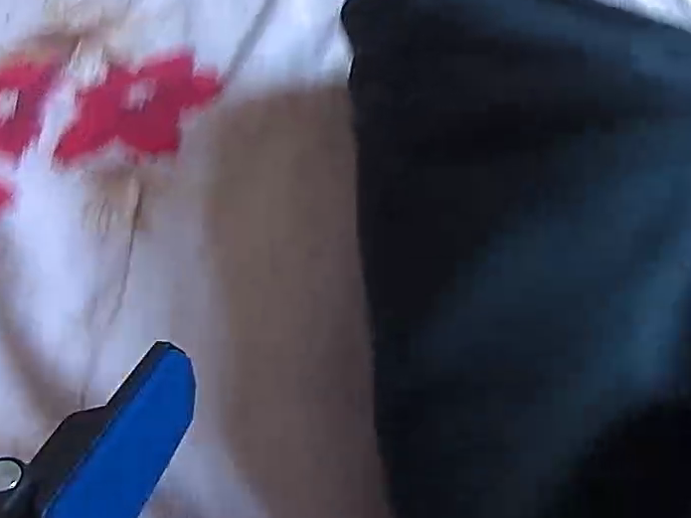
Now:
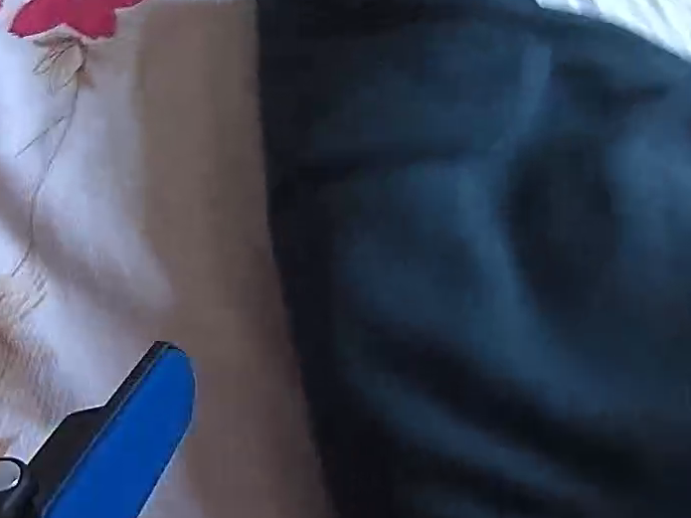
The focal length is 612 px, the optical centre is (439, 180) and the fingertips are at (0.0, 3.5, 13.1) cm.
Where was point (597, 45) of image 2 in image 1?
out of view
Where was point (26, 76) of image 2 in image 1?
[71, 223]
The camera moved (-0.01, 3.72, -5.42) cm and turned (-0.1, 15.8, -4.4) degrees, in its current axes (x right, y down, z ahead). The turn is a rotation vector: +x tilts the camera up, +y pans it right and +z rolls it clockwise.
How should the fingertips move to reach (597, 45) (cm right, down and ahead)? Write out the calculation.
In image 1: out of view, so can't triangulate
Depth by eye ~ 21.1 cm
Right of the camera ~ 5.7 cm
Down from the camera ~ -4.9 cm
Offset = (right, down, depth) - fingertips = (5.7, -4.9, 21.1) - (0.0, 3.5, 13.1) = (5.7, -8.4, 8.0) cm
If I closed now, would that point be between the fingertips? no
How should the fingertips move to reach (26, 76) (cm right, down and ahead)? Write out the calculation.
In image 1: (71, 223)
Lens distortion: too large to triangulate
Depth by eye ~ 16.5 cm
Right of the camera ~ -13.5 cm
Down from the camera ~ -3.4 cm
Offset = (right, down, depth) - fingertips = (-13.5, -3.4, 16.5) - (0.0, 3.5, 13.1) = (-13.5, -6.9, 3.4) cm
If I closed now, would that point be between the fingertips? no
